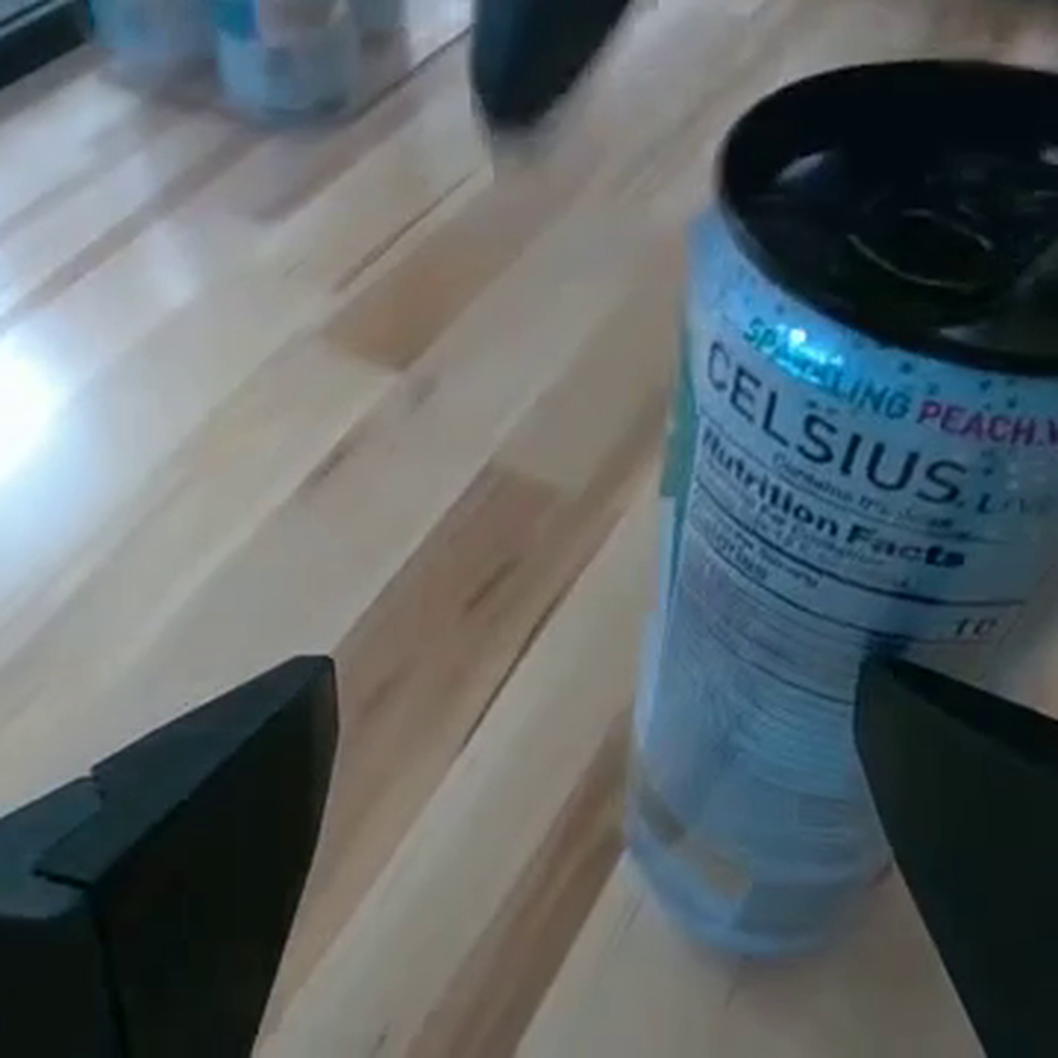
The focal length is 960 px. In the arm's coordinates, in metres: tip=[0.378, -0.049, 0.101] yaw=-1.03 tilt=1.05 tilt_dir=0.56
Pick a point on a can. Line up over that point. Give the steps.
Can: at (871, 501)
Spot straight below the gripper: (590, 980)
Offset right in the picture ≈ 0.025 m
Offset up in the picture ≈ 0.009 m
Picture right, in the arm's axes = (cos(yaw), sin(yaw)) = (cos(-1.03), sin(-1.03)) = (0.515, -0.857)
Picture up, in the arm's axes = (-sin(yaw), cos(yaw)) = (0.857, 0.515)
Move = offset right × picture right + offset up × picture up = 0.025 × (0.515, -0.857) + 0.009 × (0.857, 0.515) = (0.021, -0.017) m
New position = tip + move = (0.378, -0.049) + (0.021, -0.017) = (0.399, -0.066) m
Length of the move = √(0.021² + (-0.017)²) = 0.027 m
Lined up already (within 0.02 m)? 0.027 ≥ 0.02, so no
